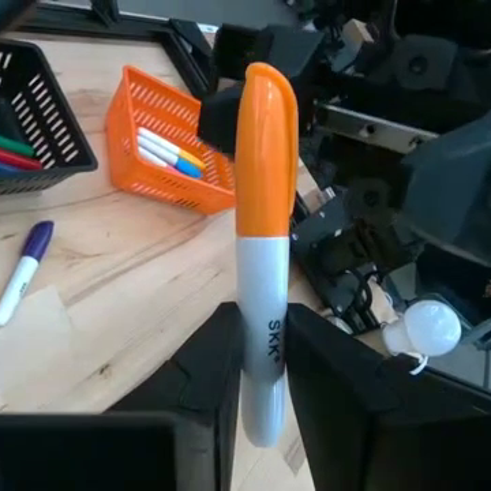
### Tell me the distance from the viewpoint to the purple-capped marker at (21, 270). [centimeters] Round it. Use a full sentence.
The range from the camera to the purple-capped marker at (21, 270) is 30 centimeters.

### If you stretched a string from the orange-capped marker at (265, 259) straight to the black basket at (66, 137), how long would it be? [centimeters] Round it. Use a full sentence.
The distance from the orange-capped marker at (265, 259) to the black basket at (66, 137) is 29 centimeters.

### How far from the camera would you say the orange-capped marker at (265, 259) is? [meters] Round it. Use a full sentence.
In this image, the depth of the orange-capped marker at (265, 259) is roughly 0.10 meters.

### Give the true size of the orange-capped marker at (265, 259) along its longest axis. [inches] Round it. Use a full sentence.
The span of the orange-capped marker at (265, 259) along its longest direction is 3 inches.

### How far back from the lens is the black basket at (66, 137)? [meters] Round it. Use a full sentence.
From where the picture was taken, the black basket at (66, 137) is about 0.34 meters away.

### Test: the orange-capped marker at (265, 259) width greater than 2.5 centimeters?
Nope.

